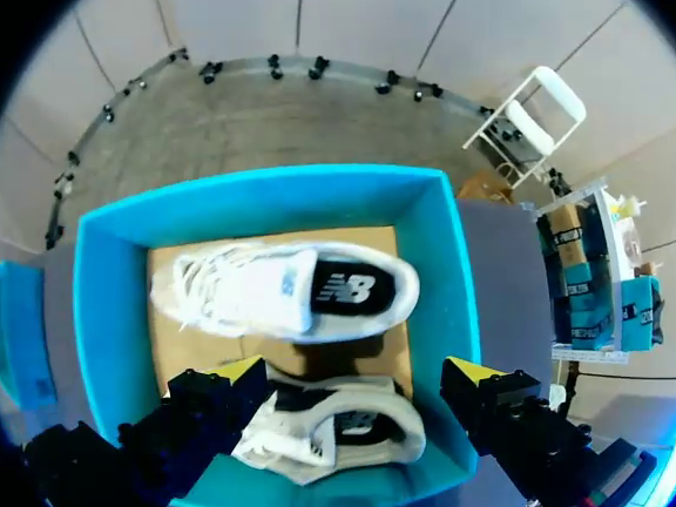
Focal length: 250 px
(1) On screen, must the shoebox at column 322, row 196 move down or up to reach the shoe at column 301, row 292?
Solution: Down
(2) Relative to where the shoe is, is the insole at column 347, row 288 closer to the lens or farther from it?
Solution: Farther
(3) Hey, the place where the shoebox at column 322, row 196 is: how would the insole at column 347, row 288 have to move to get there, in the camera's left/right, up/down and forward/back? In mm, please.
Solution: Left 22 millimetres, up 85 millimetres, back 40 millimetres
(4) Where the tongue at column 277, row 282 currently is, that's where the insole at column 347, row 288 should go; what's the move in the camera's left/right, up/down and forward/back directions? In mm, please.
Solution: Left 51 millimetres, up 9 millimetres, back 76 millimetres
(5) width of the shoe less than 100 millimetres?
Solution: Yes
